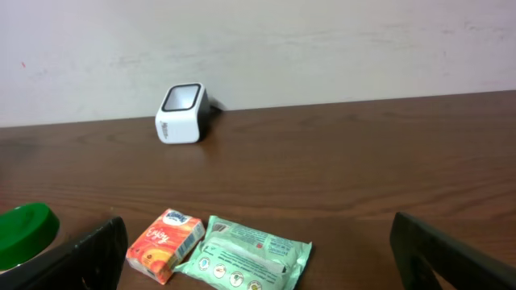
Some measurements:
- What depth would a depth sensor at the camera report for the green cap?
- 25 cm
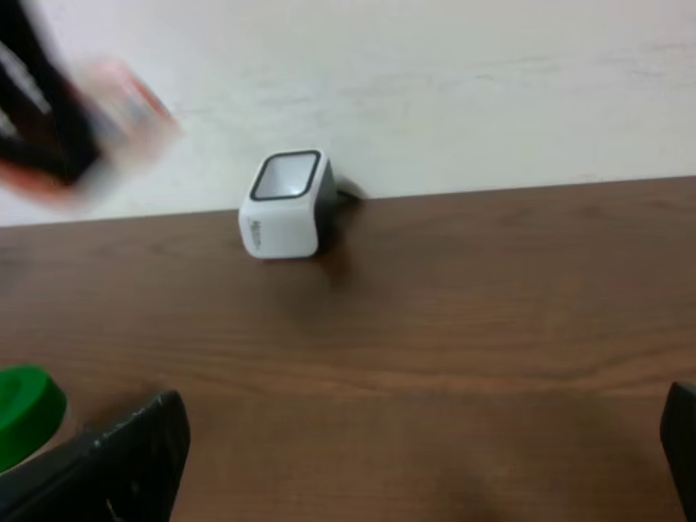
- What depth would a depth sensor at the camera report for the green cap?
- 26 cm
